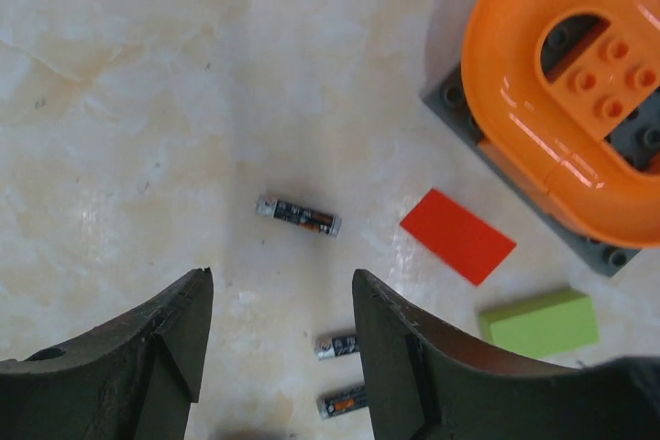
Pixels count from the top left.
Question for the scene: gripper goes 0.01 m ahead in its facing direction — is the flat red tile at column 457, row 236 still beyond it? Yes
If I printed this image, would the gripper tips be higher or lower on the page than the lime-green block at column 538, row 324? Higher
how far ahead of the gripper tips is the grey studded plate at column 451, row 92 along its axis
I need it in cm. 8.1 cm
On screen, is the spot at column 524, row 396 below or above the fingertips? Below
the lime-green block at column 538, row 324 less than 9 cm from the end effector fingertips No
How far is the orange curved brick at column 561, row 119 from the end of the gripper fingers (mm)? 135 mm
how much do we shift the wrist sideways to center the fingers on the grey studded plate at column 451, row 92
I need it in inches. Right: 3.1 in
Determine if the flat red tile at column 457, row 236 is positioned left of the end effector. No
